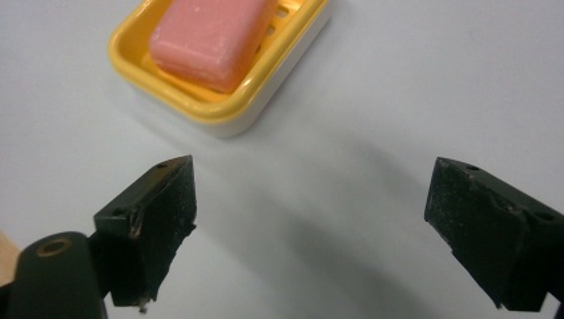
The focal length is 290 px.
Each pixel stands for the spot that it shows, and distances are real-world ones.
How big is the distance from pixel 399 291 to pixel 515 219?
0.327ft

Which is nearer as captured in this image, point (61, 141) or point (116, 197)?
point (116, 197)

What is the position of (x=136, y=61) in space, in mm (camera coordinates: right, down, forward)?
(-88, -59, 175)

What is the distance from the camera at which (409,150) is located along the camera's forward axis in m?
0.173

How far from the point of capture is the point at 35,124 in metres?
0.191

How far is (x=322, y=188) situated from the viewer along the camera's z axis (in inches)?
6.60

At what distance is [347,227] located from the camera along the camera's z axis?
6.27 inches

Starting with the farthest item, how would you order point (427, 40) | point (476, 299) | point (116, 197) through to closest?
point (427, 40)
point (476, 299)
point (116, 197)

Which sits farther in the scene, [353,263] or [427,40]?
[427,40]

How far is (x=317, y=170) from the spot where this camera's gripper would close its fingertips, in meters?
0.060

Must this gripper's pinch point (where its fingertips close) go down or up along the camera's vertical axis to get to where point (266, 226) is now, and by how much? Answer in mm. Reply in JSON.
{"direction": "down", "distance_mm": 31}

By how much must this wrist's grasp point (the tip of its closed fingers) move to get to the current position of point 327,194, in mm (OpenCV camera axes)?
(18, 14, 54)

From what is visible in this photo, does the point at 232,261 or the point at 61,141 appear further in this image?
the point at 61,141

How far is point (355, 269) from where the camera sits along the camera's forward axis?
15.2cm

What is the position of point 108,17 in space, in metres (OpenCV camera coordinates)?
(-0.133, -0.109, 0.221)

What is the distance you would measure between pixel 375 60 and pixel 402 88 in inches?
1.06

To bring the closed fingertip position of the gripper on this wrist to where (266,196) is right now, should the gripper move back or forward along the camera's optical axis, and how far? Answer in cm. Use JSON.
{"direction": "forward", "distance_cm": 5.5}

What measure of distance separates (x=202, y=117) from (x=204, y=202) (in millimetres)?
50

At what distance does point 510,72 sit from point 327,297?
184mm

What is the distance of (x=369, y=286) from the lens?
0.488 ft

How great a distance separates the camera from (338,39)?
204 millimetres

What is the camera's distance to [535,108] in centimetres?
17.9

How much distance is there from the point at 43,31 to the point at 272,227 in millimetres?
230

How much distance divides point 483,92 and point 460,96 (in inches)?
0.59

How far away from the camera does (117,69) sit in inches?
6.37

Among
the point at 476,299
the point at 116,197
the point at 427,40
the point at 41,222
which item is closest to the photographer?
the point at 116,197

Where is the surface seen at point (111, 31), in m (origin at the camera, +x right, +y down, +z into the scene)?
(-0.128, -0.096, 0.216)
